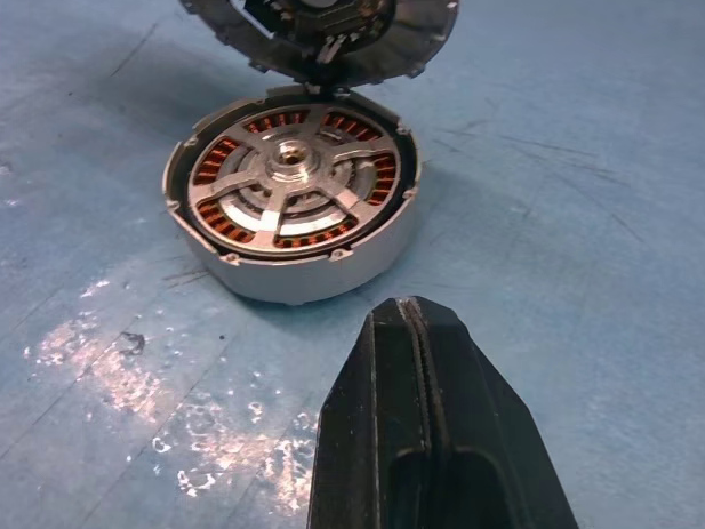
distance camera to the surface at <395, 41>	16.4 cm
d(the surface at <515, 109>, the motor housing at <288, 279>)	16.2 cm
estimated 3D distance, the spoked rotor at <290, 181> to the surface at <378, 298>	5.6 cm
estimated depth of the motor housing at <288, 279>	14.9 cm
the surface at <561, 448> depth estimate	14.3 cm
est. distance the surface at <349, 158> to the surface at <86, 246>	11.8 cm
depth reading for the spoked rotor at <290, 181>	16.9 cm
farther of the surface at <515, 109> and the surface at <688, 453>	the surface at <515, 109>
